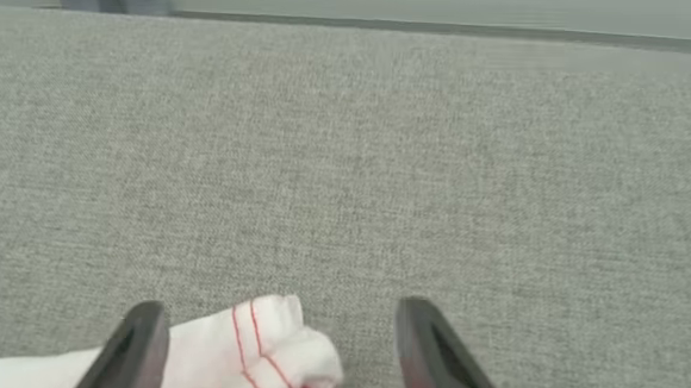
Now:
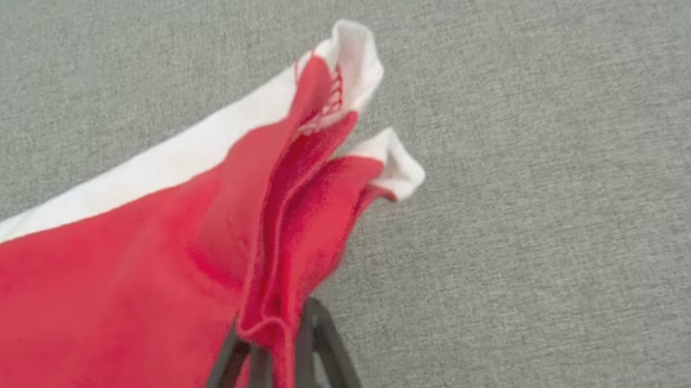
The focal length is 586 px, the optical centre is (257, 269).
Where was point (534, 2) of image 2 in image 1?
out of view
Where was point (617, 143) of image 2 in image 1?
out of view
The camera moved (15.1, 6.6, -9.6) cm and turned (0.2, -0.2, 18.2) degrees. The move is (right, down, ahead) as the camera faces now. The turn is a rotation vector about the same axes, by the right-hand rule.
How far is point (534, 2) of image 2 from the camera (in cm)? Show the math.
Same point in image 1: out of view, so can't triangulate
Depth by eye ≈ 22.5 cm
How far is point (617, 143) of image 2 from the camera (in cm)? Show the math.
Same point in image 1: out of view, so can't triangulate
Depth by eye ≈ 19.8 cm
